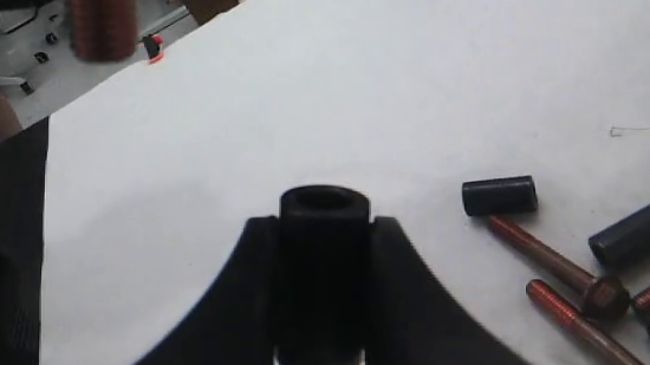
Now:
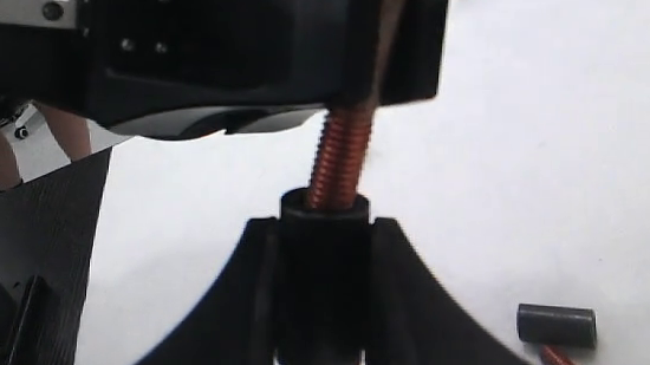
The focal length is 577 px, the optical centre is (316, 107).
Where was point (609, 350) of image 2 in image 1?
[549, 209]
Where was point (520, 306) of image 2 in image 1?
[464, 185]
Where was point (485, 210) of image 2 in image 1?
[426, 110]
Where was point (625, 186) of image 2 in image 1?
[552, 66]
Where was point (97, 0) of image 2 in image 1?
moved
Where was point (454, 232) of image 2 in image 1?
[399, 134]
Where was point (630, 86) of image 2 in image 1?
out of view
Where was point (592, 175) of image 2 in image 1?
[522, 62]
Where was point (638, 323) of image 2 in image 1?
[573, 182]
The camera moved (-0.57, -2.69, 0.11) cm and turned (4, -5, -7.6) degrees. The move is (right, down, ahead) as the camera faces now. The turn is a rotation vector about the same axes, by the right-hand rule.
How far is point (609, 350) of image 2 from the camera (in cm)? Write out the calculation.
Match in image 1: (549, 209)
Lens distortion: small
Without the rotation = (549, 209) rotated by (-4, 5, 7.6) degrees = (595, 291)
Parallax in y = 291 - 350 = -59 px
Pixels from centre = 291 - 107 = 184 px
Depth = (focal length * move down - pixels from centre * move ahead) / parallax = (577 * (-2.69) - 184 * 0.11) / (-59) = (-1552.13 - 20.24) / (-59) = -1572.37 / (-59) = 26.7 cm
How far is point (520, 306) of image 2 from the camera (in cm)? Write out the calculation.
Match in image 1: (464, 185)
Lens distortion: small
Without the rotation = (464, 185) rotated by (-4, 5, 7.6) degrees = (506, 252)
Parallax in y = 252 - 306 = -54 px
Pixels from centre = 252 - 107 = 145 px
Depth = (focal length * move down - pixels from centre * move ahead) / parallax = (577 * (-2.69) - 145 * 0.11) / (-54) = (-1552.13 - 15.95) / (-54) = -1568.08 / (-54) = 29.0 cm
